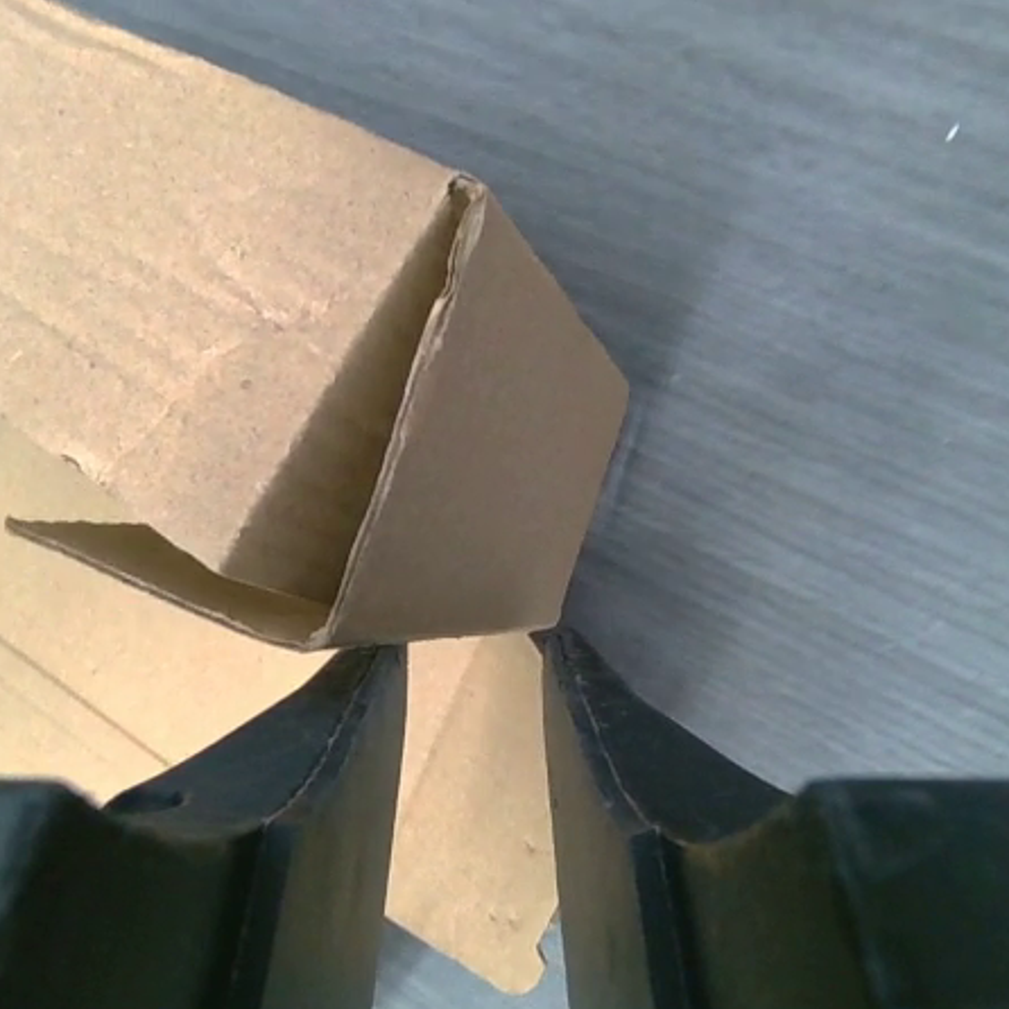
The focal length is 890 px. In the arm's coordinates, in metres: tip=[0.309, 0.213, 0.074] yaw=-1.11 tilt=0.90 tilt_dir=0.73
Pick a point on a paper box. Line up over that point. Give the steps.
Paper box: pixel (340, 410)
Going straight down, the gripper lands at: (471, 642)
Error right in the picture ≈ 0.002 m
Error up in the picture ≈ 0.033 m
Picture right, in the arm's axes = (cos(yaw), sin(yaw)) = (cos(-1.11), sin(-1.11)) = (0.445, -0.896)
Picture up, in the arm's axes = (-sin(yaw), cos(yaw)) = (0.896, 0.445)
Move = error right × picture right + error up × picture up = 0.002 × (0.445, -0.896) + 0.033 × (0.896, 0.445) = (0.030, 0.013) m
Goal = tip + move = (0.309, 0.213) + (0.030, 0.013) = (0.339, 0.226) m
Distance to move = √(0.030² + 0.013²) = 0.033 m
Lined up to begin with (within 0.02 m)? 0.033 ≥ 0.02, so no
